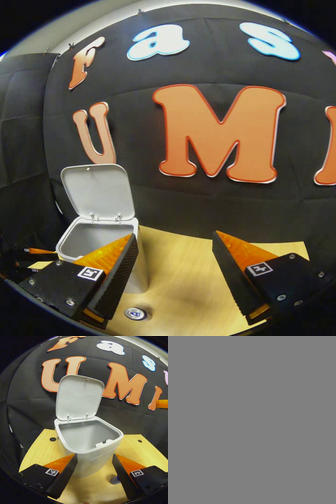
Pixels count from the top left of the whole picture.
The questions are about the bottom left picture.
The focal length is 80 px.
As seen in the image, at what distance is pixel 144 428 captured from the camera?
646mm

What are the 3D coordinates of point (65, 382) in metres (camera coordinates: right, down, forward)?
(-0.071, -0.148, 0.228)

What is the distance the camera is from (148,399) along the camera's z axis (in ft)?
1.56

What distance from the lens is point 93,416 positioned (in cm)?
38.4

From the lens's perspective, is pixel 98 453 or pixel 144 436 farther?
pixel 144 436

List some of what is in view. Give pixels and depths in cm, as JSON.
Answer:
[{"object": "garbage bin", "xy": [90, 453], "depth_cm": 16.3}]

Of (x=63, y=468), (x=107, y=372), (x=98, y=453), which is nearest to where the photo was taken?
(x=63, y=468)

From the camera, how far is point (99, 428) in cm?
37.2

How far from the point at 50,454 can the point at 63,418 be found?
32.7cm

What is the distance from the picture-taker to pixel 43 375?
1.236 ft

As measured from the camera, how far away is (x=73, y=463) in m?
0.12

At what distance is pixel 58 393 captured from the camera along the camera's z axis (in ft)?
0.79

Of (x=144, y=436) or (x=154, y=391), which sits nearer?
(x=154, y=391)

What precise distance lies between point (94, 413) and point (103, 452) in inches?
9.45

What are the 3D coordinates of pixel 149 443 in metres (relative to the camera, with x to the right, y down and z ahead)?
(0.694, 0.293, 0.531)

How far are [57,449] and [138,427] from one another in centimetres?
82.0

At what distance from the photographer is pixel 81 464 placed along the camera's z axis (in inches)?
6.96

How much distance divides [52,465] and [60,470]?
1.8 centimetres
